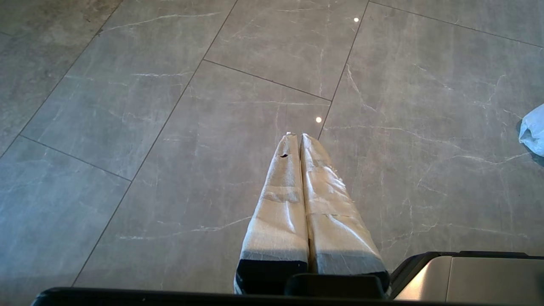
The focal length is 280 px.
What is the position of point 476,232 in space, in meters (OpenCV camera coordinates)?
(0.498, 0.182, 0.674)

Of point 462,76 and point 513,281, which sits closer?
point 513,281

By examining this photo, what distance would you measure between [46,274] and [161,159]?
376 mm

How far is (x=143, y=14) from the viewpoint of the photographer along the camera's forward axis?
934 mm

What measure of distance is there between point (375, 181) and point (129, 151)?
2.191 ft

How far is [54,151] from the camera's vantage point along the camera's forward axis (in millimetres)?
764

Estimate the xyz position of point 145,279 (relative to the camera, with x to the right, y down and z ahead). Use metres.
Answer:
(-0.301, 0.287, 0.646)

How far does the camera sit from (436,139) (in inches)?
29.78

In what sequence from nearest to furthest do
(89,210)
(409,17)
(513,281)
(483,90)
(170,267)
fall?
(513,281) < (170,267) < (89,210) < (483,90) < (409,17)

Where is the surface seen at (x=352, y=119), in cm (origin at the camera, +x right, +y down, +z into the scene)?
(22.3, -11.0, 78.1)

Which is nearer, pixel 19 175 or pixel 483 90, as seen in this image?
pixel 19 175

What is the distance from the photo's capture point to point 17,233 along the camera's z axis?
2.261ft

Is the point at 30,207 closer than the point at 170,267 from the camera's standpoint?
No

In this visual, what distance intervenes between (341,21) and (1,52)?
1107 mm

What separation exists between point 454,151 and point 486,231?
0.699ft

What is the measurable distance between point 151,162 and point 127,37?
0.465 m

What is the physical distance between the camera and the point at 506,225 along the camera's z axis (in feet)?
2.222

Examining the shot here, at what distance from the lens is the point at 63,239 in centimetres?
68.1

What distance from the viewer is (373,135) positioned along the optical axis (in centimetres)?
76.2

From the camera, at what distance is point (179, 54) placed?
34.28 inches

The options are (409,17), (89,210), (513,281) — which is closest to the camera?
(513,281)

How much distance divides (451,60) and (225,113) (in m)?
0.710

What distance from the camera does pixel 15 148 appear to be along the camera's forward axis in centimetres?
76.9
